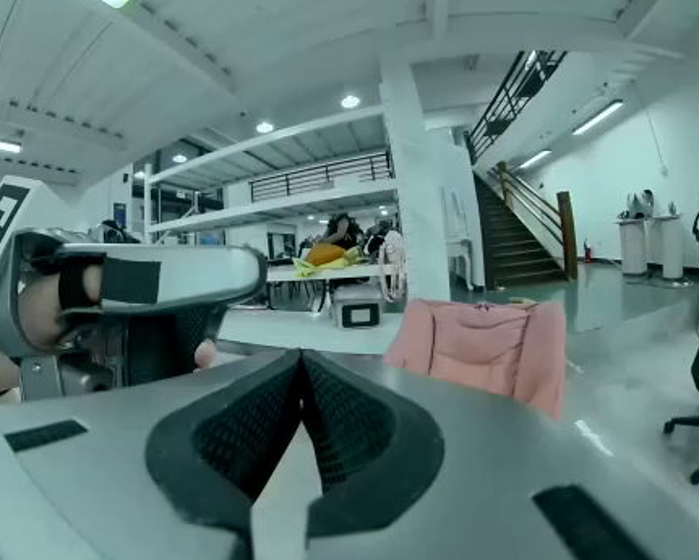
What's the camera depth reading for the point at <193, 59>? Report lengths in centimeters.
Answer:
~116 cm.
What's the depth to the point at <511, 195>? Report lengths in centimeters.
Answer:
~436 cm.
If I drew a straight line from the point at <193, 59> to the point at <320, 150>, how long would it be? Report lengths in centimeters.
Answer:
~129 cm.
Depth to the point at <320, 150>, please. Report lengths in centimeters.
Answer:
~157 cm.
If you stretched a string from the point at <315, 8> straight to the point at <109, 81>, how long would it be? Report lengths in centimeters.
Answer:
~196 cm.
